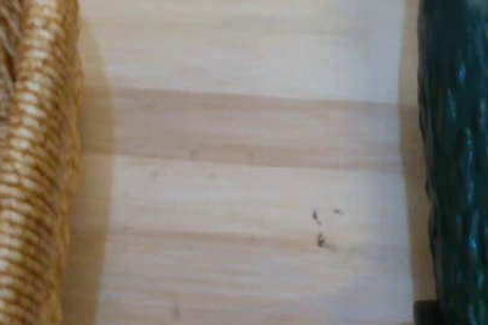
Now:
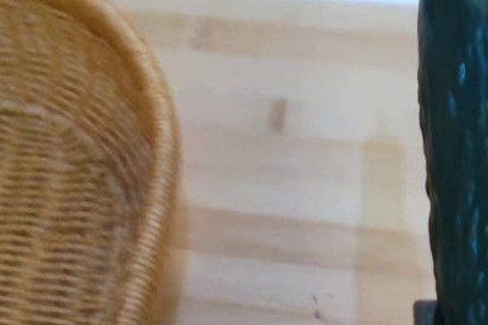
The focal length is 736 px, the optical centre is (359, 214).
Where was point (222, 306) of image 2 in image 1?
[175, 236]
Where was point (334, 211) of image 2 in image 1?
[334, 84]
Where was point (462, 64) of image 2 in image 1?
moved
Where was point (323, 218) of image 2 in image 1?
[318, 95]
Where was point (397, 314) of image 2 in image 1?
hidden
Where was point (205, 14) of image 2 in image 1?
out of view
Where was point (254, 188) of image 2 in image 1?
[209, 56]
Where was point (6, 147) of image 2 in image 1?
out of view
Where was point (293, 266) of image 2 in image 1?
[278, 171]
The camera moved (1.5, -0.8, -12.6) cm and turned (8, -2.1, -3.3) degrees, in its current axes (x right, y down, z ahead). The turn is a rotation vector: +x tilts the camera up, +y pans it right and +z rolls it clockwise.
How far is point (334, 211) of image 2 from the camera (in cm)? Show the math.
In image 1: (334, 84)
Lens distortion: small
With the camera's turn undone = (334, 84) rotated by (-8, 2.1, 3.3) degrees = (366, 188)
Disparity in x = 366 - 334 = 32 px
Pixels from centre = 366 - 359 = 7 px
Depth = (focal length * move right - pixels from centre * move ahead) / disparity = (736 * 1.5 - 7 * (-12.6)) / 32 = (1104 - (-88.2)) / 32 = 1192.2 / 32 = 37.3 cm
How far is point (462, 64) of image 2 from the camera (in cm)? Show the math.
In image 1: it moved, so can't triangulate
Depth: about 15.5 cm
